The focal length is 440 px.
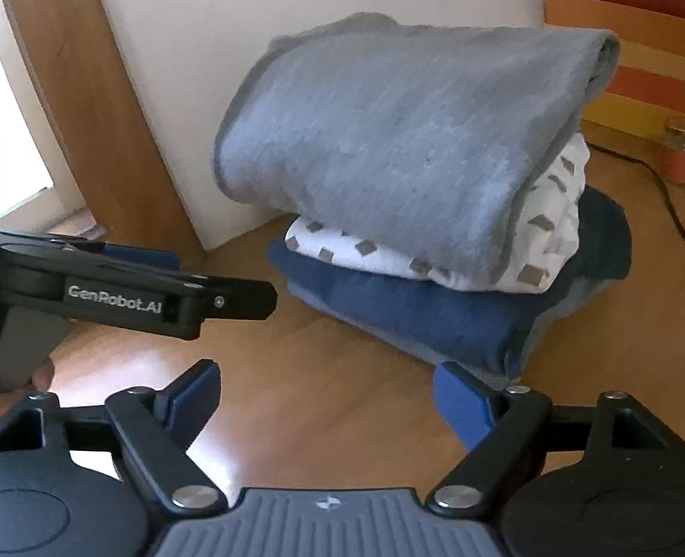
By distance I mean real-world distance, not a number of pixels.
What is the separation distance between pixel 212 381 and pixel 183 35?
17.12 inches

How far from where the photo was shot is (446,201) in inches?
8.24

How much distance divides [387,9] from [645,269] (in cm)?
41.7

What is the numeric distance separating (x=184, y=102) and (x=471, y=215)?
15.05 inches

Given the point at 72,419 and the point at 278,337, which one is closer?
the point at 72,419

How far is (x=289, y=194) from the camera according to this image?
30.2 cm

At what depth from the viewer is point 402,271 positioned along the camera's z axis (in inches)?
11.38

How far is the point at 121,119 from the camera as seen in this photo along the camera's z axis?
422mm

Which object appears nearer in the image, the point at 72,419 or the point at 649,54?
the point at 72,419

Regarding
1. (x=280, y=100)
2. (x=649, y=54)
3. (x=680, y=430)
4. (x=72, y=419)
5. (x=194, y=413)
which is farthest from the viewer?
(x=649, y=54)

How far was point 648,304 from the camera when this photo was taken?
302mm

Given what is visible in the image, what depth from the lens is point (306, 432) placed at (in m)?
0.292

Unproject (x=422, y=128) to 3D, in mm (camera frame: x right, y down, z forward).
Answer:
(41, -76, 221)

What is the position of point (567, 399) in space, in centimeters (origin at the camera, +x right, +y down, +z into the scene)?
(14.4, 7.7, 26.0)

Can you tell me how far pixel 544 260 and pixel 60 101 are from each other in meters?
0.466

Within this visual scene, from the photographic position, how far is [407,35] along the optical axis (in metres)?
0.313

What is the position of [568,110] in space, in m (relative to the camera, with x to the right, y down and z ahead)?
(0.121, -0.089, 0.210)

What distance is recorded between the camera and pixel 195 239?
524mm

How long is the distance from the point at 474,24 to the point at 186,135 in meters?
0.417

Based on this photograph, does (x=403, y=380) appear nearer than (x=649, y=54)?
Yes

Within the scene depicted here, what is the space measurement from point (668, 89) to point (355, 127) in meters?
0.500

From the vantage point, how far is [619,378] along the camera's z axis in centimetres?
26.0

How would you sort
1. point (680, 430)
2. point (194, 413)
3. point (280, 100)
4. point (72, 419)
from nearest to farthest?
1. point (72, 419)
2. point (194, 413)
3. point (680, 430)
4. point (280, 100)
